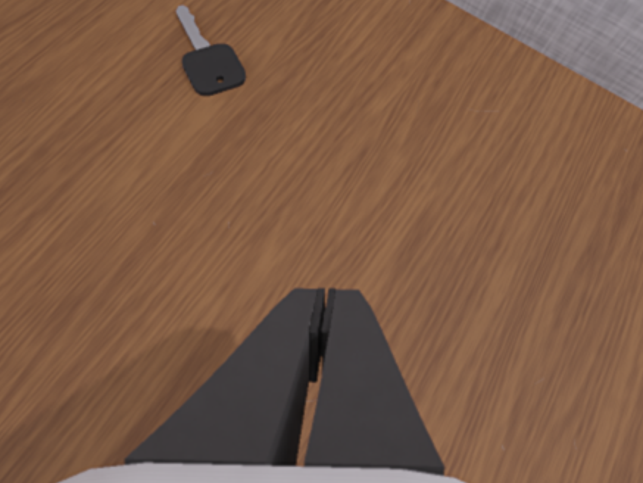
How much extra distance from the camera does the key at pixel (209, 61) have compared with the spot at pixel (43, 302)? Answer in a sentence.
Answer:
The difference in camera distance, the key at pixel (209, 61) minus the spot at pixel (43, 302), is 47 mm.
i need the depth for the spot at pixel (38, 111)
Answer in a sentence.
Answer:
The photo places the spot at pixel (38, 111) at a depth of 253 mm.
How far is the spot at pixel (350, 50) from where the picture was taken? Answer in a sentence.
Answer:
The camera sees the spot at pixel (350, 50) at a depth of 284 mm.
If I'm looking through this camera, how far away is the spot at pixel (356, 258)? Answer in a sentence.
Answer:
The spot at pixel (356, 258) is at a depth of 240 mm.
